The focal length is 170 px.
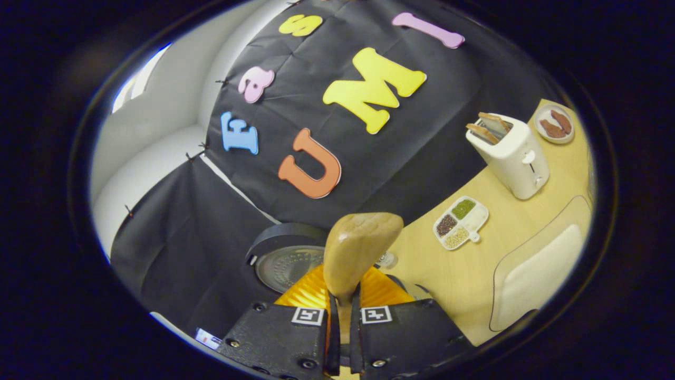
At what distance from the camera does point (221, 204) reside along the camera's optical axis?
38.41 inches

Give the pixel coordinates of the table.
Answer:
[474,274]

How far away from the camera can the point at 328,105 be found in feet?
2.016

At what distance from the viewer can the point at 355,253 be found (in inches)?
3.20

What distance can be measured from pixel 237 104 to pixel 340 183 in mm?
767

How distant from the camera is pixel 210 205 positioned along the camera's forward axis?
95.5 cm

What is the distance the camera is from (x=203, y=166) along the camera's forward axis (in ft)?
2.945

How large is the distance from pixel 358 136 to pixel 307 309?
0.663 metres

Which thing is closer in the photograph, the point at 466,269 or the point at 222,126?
the point at 466,269

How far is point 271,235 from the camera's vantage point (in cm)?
30.5

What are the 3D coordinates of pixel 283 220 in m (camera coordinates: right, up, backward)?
(-0.311, -0.172, -0.899)

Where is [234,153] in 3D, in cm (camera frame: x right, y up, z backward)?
(-59.8, 26.2, -81.5)

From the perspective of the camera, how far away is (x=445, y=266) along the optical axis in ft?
1.105

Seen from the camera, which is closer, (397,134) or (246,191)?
(397,134)

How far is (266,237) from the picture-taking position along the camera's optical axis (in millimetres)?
303

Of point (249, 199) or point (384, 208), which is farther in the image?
point (249, 199)

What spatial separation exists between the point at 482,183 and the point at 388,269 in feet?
1.529
